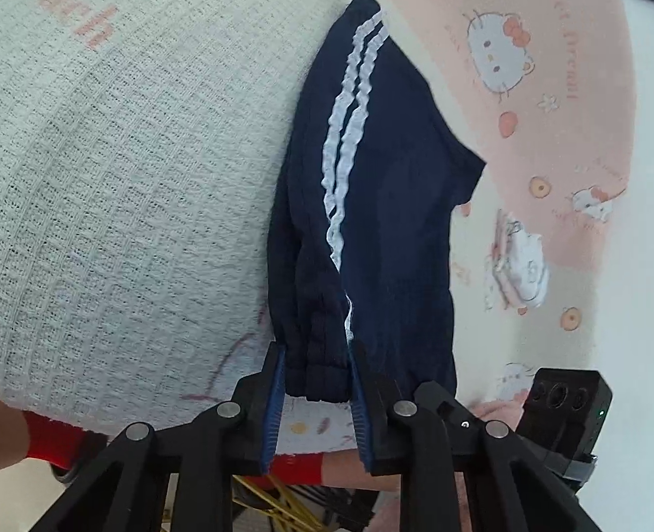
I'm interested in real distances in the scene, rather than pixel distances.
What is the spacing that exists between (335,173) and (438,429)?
5.24 inches

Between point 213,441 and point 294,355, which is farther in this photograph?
point 294,355

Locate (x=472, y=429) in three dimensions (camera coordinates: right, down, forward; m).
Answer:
(0.043, 0.046, 0.072)

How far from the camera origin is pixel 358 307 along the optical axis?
173mm

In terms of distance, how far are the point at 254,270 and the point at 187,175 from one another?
0.05 m

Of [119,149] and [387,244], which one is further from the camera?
[387,244]

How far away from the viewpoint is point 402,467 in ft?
0.21

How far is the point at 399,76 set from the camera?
22.4 centimetres

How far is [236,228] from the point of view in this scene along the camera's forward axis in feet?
0.41

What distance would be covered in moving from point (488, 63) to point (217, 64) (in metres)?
0.57

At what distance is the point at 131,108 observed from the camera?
87 millimetres

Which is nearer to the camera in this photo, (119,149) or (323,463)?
(119,149)

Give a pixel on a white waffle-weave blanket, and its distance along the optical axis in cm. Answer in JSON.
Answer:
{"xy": [88, 181], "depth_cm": 7.8}

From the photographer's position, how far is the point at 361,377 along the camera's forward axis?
97mm

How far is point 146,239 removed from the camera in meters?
0.10

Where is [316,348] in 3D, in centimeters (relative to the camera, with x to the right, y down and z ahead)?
(-0.4, 3.3, 11.9)

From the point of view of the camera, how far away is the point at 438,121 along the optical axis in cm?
27.4

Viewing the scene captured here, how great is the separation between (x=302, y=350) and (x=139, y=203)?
3.45 inches
